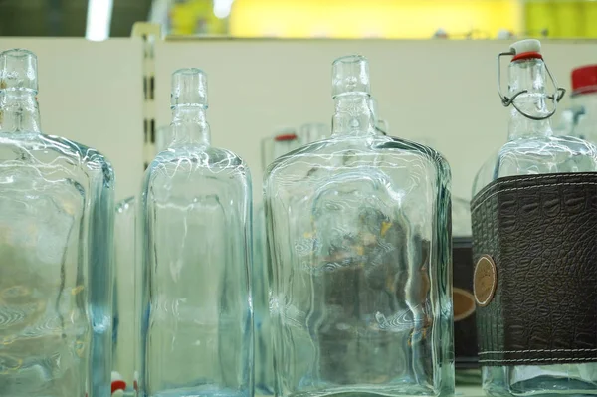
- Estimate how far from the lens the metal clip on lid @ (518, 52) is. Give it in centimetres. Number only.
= 108.5
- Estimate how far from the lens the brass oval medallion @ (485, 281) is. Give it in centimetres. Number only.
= 104.6
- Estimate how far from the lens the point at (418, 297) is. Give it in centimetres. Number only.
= 98.6
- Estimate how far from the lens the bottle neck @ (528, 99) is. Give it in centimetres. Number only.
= 108.1
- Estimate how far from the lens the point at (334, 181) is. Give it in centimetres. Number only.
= 100.5
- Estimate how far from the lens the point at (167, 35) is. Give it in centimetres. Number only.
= 136.5
